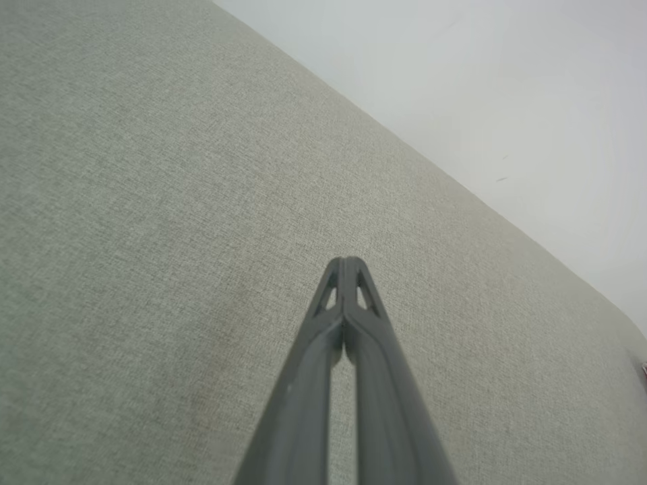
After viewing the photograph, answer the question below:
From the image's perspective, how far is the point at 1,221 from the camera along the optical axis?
0.140 meters

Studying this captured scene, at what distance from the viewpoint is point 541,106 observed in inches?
19.97

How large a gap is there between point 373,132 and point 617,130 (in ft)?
1.493

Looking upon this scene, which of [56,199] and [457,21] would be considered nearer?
[56,199]

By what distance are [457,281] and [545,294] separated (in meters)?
0.168

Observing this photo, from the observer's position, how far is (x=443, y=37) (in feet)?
1.553

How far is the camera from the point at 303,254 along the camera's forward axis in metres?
0.209

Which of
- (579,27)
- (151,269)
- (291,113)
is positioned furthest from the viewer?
(579,27)

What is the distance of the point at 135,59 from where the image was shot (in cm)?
23.1

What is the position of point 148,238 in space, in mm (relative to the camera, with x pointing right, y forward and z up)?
(-87, 169, 2)

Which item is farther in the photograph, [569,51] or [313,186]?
[569,51]

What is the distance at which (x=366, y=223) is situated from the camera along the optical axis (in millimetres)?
254

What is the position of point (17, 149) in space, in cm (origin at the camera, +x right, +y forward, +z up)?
(-14.6, 15.8, 4.5)

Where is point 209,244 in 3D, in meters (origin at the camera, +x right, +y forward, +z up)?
(-0.061, 0.183, -0.001)

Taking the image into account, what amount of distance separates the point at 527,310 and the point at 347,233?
212 mm

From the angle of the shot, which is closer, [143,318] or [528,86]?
[143,318]

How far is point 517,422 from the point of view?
23.2cm

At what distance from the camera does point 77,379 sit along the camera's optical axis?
13.3 cm

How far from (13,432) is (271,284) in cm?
11.7

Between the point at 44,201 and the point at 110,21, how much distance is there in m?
0.180

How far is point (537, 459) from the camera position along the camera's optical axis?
0.226 metres

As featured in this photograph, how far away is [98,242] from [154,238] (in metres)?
0.024

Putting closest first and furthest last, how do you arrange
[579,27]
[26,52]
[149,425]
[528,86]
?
[149,425] < [26,52] < [579,27] < [528,86]
